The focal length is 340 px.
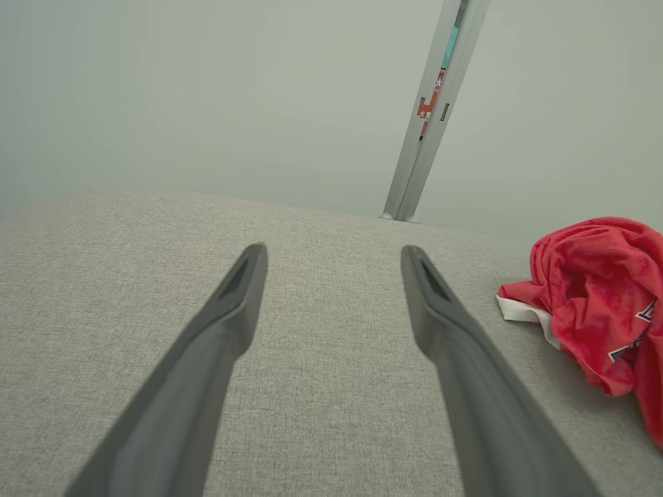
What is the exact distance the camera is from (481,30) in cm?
59.6

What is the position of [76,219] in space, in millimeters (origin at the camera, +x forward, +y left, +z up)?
(335, 264, 30)

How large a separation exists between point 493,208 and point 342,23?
1.692ft

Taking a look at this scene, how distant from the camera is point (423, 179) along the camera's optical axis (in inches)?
29.35

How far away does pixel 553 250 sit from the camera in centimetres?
29.0

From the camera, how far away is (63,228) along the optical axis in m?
0.317

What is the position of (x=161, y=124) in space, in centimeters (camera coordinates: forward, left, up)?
(65.2, 33.9, 24.9)

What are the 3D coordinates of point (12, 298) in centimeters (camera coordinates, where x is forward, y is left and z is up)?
(23.5, 23.5, -3.7)

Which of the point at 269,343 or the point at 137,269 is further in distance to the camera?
the point at 137,269

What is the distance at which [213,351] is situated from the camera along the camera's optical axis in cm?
6.9

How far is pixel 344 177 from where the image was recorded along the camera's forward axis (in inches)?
28.75

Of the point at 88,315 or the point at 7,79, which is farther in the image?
the point at 7,79

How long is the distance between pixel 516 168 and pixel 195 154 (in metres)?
0.692

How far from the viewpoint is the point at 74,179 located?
70.0 centimetres

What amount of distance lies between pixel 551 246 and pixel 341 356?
211 mm

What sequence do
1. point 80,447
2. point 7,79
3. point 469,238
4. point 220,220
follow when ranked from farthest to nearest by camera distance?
point 7,79 → point 469,238 → point 220,220 → point 80,447

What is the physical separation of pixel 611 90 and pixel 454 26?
35.6 centimetres

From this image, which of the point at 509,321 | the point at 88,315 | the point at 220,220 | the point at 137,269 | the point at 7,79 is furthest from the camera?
the point at 7,79

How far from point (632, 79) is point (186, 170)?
0.930 meters

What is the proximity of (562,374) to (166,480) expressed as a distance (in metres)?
0.305

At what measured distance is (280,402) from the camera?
0.674ft

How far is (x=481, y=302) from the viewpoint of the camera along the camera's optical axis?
12.77 inches

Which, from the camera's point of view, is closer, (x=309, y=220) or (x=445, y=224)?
(x=309, y=220)
